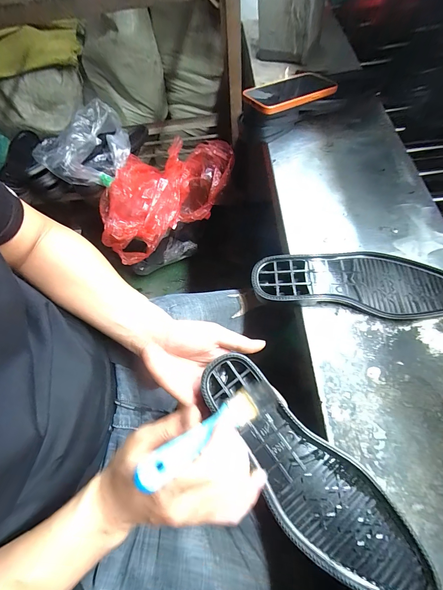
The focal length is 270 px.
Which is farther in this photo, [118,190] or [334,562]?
[118,190]

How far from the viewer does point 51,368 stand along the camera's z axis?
30.5cm

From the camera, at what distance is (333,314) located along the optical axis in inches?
14.26

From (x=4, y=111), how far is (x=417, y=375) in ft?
4.527

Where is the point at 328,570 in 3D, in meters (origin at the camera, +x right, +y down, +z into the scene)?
(0.097, 0.250, 0.249)

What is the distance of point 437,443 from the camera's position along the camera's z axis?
0.953ft

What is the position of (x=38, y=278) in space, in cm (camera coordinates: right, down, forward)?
(-24.3, -2.2, 36.5)

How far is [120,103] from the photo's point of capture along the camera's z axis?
100.6 centimetres

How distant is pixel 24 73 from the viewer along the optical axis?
86.1 cm

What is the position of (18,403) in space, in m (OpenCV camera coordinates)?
(-0.186, 0.099, 0.251)

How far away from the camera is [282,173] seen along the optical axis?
52.3 centimetres

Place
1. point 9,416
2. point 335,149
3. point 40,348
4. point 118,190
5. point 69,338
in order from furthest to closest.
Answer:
point 118,190, point 335,149, point 69,338, point 40,348, point 9,416

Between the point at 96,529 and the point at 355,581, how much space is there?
0.237m

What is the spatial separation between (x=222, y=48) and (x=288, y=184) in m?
0.657

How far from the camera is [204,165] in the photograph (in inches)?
32.69

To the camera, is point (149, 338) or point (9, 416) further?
point (149, 338)

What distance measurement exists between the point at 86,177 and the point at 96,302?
0.580 metres

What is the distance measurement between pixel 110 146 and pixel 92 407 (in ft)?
2.630

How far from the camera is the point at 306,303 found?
36.6 cm

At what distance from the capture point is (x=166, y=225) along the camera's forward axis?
0.799 meters

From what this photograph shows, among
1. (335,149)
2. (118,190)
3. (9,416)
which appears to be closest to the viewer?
(9,416)

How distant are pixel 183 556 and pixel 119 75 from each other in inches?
49.77

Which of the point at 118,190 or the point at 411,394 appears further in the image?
the point at 118,190
